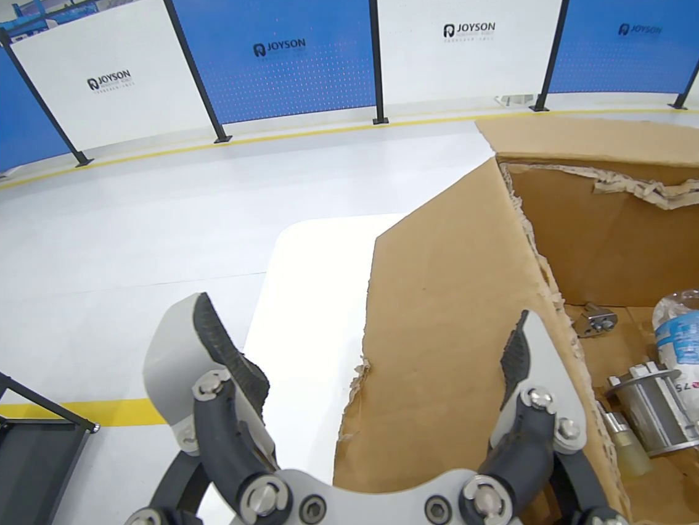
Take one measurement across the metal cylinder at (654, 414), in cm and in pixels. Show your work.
True size: about 6.3 cm
Edges: (636, 365), (668, 452)
Size in pixels = sqrt((668 - 636)^2 + (452 - 365)^2) = 93 px
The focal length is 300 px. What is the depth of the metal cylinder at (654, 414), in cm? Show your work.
Distance = focal length * true size / size in pixels = 300 * 6.3 / 93 = 20.3 cm
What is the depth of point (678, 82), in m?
2.482
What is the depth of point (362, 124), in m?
2.627
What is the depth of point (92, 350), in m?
1.211
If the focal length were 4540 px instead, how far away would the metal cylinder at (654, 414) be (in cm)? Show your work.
Distance = focal length * true size / size in pixels = 4540 * 6.3 / 93 = 307.5 cm
